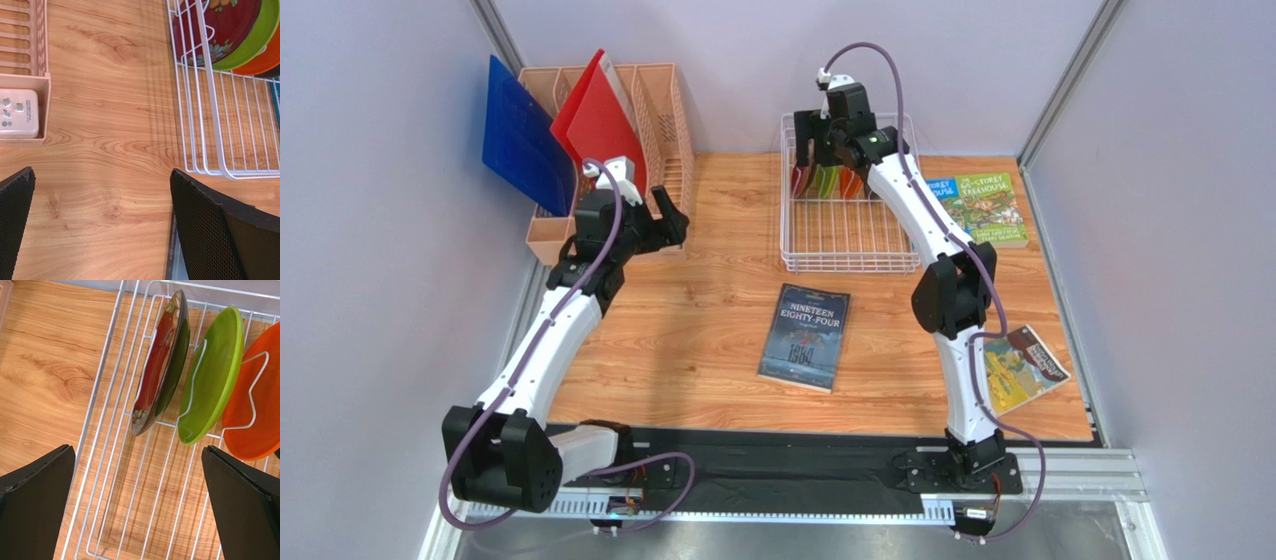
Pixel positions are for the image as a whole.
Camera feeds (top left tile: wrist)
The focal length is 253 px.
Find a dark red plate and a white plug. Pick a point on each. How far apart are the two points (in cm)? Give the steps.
Dark red plate: at (224, 24), depth ~ 39.5 cm
White plug: at (12, 113), depth ~ 29.3 cm
Difference in the image plane ~ 33.4 cm
Depth difference = 39.5 - 29.3 = 10.2 cm
Distance = sqrt(difference in the image plane**2 + depth difference**2) = sqrt(33.4**2 + 10.2**2) = 34.9 cm
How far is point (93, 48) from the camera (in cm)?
42.4
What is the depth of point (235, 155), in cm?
48.2
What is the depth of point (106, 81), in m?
0.420
